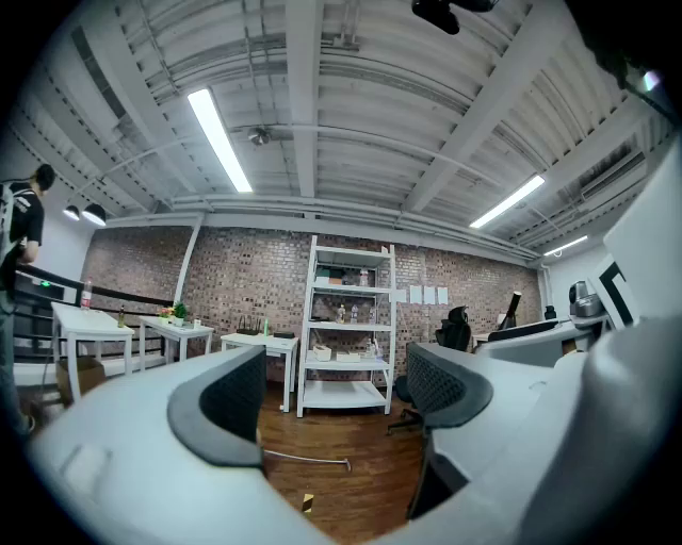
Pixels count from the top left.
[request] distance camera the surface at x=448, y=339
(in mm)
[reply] Approximately 1388mm.
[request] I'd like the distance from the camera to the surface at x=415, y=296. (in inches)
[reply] Approximately 99.3in.
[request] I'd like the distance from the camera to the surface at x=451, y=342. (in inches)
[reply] Approximately 52.2in.
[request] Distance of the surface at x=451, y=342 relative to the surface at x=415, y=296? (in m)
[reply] Approximately 1.236m.
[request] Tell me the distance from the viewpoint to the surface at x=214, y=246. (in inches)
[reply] Approximately 88.3in.
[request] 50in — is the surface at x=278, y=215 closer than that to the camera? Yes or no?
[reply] No.
